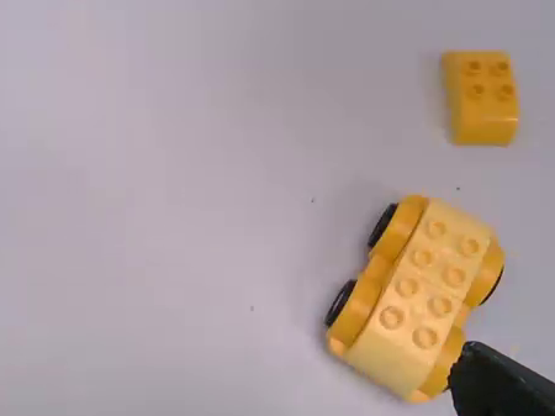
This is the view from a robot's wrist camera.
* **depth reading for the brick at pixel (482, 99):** 27.5 cm
